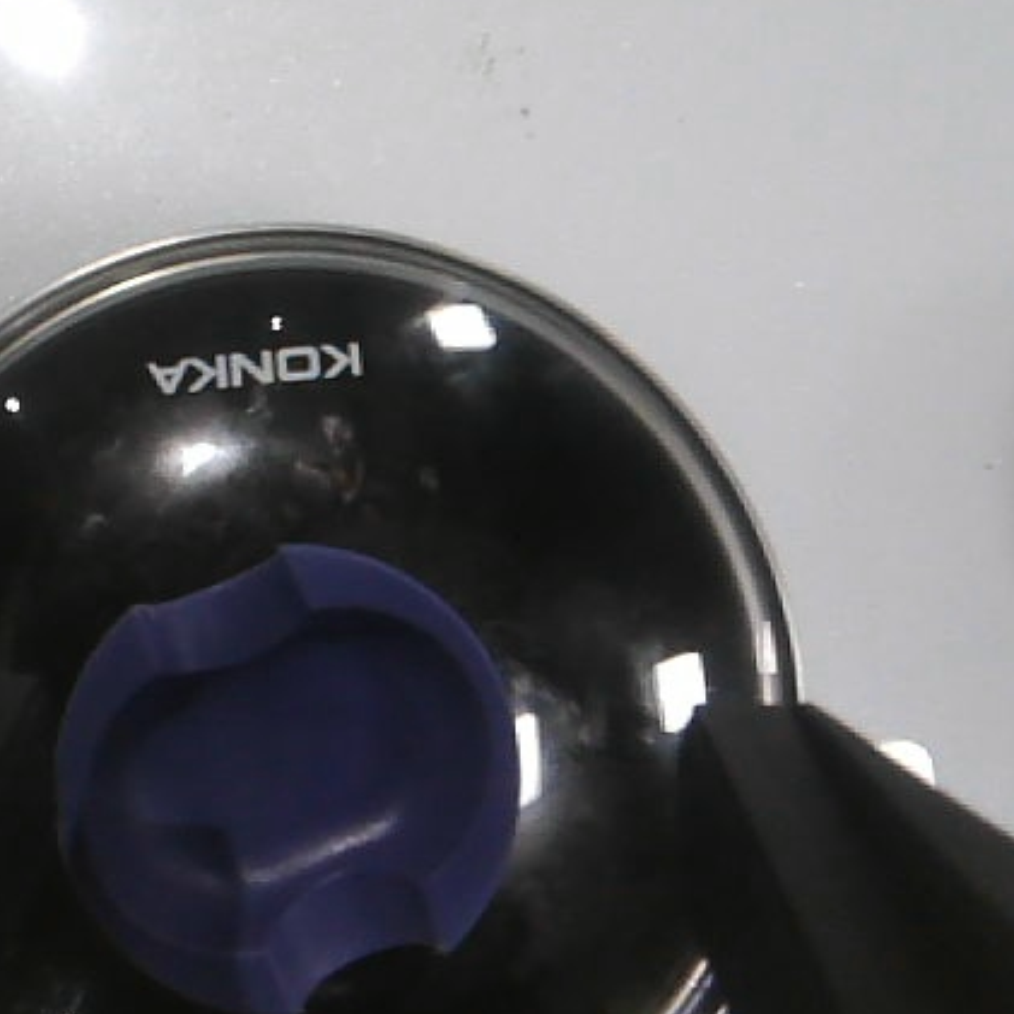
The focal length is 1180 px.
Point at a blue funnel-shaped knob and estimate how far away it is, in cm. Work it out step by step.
Location: (287, 750)
Endpoints: (74, 873), (502, 686)
Size in pixels = √((502 − 74)² + (873 − 686)²) = 467 px
Actual size ≈ 6.0 cm
Depth = focal length × actual size / size in pixels = 1180 × 6.0 / 467 = 15.2 cm
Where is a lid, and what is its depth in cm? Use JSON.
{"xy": [217, 401], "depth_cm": 19.8}
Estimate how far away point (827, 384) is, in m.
0.30
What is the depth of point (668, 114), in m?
0.30
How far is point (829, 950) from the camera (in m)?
0.08
